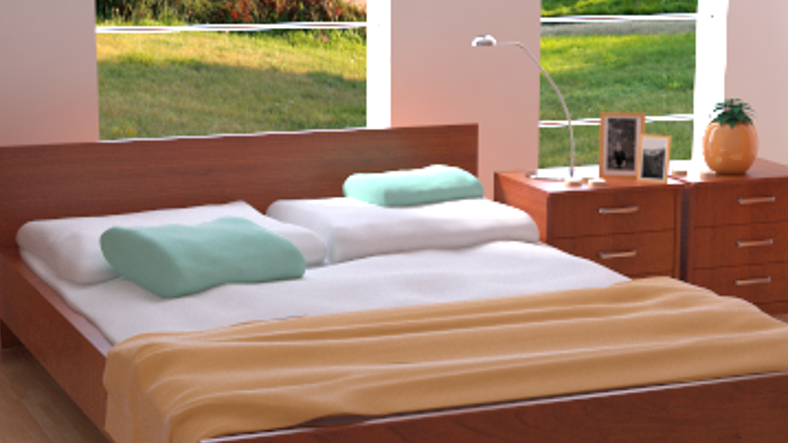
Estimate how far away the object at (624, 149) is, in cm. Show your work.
Edges: (622, 112), (620, 178)
Real size ≈ 19.5 cm
Size in the image = √((622 - 620)² + (178 - 112)²) = 66 px
Focal length ≈ 1950 px
Distance from the camera = focal length × real size / size in the image = 1950 × 19.5 / 66 = 576.1 cm
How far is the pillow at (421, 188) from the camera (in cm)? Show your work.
Edges: (343, 195), (478, 179)
Real size ≈ 38.4 cm
Size in the image = √((478 - 343)² + (195 - 179)²) = 136 px
Distance from the camera = focal length × real size / size in the image = 1950 × 38.4 / 136 = 550.6 cm
